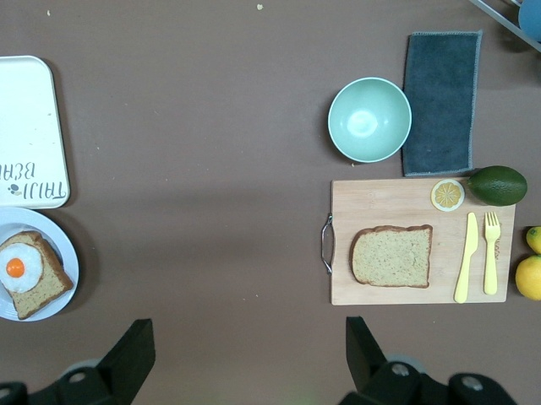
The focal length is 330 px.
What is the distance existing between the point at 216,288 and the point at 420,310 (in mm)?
394

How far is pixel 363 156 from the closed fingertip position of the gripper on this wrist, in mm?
436

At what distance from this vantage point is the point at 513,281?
0.61 m

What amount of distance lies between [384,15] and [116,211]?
584mm

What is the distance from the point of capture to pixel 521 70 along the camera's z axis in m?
0.55

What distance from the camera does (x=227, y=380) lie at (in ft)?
2.17

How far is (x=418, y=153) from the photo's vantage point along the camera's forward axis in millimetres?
575

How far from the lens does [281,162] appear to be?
586mm

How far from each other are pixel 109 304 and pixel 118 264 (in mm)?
86

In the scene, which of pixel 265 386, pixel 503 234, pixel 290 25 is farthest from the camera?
pixel 265 386

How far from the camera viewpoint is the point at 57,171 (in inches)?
23.29

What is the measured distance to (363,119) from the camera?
22.01 inches

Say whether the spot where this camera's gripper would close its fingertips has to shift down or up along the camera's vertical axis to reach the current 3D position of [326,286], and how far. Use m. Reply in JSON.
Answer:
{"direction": "down", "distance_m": 0.098}

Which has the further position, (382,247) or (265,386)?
(265,386)

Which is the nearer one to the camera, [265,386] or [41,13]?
[41,13]

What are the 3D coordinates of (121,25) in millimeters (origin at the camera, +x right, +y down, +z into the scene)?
(-258, -304, 552)

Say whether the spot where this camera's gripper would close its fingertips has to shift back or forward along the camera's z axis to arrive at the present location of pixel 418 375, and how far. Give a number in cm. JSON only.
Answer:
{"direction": "back", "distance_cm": 6.2}

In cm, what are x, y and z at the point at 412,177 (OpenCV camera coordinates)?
(25.2, -4.7, 58.4)

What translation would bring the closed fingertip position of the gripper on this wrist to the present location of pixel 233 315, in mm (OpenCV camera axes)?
(-65, 158, 473)

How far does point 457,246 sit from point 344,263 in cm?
20.9

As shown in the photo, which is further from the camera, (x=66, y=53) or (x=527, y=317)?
(x=527, y=317)

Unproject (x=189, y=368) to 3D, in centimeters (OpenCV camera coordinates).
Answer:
(-16.8, 33.5, 66.0)

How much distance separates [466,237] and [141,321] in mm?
609

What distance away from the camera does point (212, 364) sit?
657mm

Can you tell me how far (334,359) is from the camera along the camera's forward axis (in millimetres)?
649

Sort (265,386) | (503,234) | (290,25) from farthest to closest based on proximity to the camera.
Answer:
(265,386) → (503,234) → (290,25)

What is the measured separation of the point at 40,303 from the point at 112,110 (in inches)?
14.61
